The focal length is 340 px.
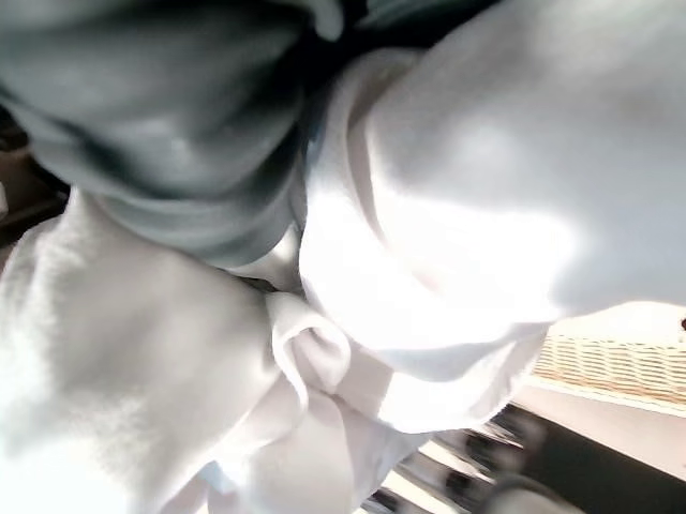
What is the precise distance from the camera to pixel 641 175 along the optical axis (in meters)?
0.07

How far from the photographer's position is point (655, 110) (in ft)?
0.24

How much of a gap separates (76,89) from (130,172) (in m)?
0.02

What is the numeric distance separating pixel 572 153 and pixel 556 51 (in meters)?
0.03

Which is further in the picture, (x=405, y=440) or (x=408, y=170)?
(x=405, y=440)

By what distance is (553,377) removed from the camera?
44.1cm

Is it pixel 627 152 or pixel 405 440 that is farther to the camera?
pixel 405 440

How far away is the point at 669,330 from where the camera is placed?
329 mm

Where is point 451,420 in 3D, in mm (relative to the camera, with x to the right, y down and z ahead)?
(42, 50, 115)

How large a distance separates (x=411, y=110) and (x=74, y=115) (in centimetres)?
7.0

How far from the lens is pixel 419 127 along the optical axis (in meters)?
0.08

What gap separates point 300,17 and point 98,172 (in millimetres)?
53

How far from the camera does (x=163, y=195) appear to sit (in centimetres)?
7.8

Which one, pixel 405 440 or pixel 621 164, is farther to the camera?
pixel 405 440

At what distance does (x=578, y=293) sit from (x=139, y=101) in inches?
4.07

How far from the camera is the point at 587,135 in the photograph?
7.0 centimetres

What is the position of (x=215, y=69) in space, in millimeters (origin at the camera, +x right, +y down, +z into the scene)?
(-20, -37, 62)

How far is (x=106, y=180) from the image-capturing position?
7.6cm

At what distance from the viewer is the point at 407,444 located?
124mm

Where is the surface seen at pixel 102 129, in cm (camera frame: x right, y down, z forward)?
(-4.5, -2.9, 6.8)
